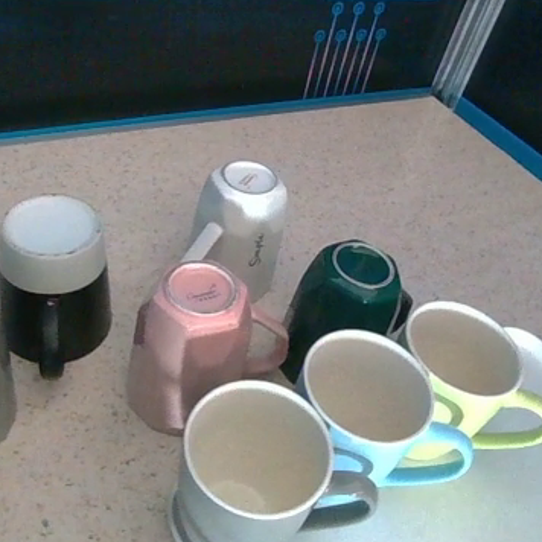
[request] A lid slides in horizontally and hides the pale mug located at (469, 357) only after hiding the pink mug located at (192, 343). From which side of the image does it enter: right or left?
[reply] left
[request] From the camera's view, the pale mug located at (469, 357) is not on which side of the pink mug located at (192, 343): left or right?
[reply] left
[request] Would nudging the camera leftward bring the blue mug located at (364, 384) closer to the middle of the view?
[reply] no
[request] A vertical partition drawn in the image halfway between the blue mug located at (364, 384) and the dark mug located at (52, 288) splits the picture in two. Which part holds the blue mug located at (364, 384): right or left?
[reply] right
